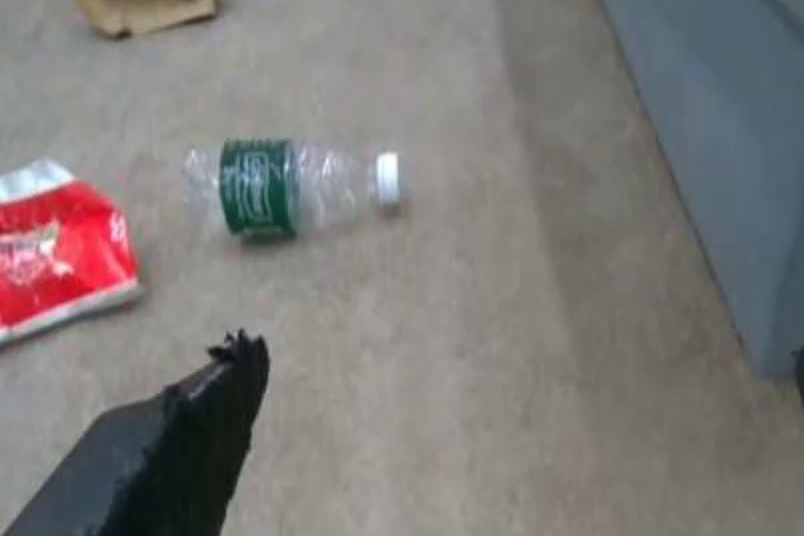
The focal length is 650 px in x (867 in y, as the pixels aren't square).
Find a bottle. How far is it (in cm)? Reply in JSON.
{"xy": [260, 190], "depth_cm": 53.7}
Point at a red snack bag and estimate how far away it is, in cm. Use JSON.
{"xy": [38, 256], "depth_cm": 52.7}
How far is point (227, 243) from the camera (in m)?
0.581
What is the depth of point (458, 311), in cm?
50.8
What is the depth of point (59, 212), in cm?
53.7
